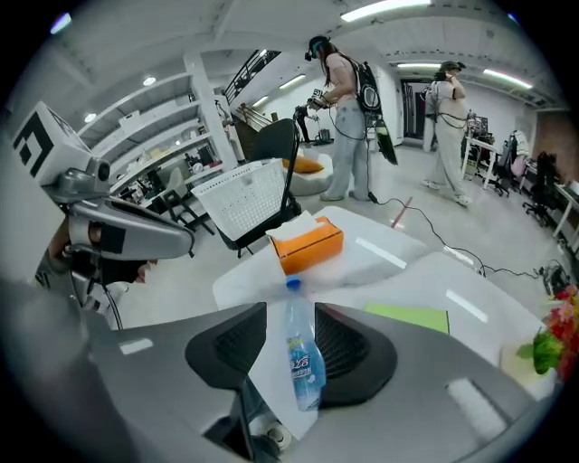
(1) i need the depth for the surface at (210, 146)
Solution: roughly 165.4 centimetres
(2) How far away from the viewer does the surface at (404, 202) sit?
Solution: roughly 113.5 centimetres
(3) Now determine: the surface at (232, 218) or the surface at (169, 281), which is farther from the camera?
Solution: the surface at (169, 281)
(4) depth check: the surface at (197, 206) beyond the surface at (283, 293)? Write 1 for yes and 0 for no.
Solution: 1
(5) Tell me how far it is between the surface at (283, 293) and the surface at (210, 146).
Solution: roughly 230.9 centimetres
(6) What's the depth to the surface at (242, 162)?
Solution: roughly 361.0 centimetres
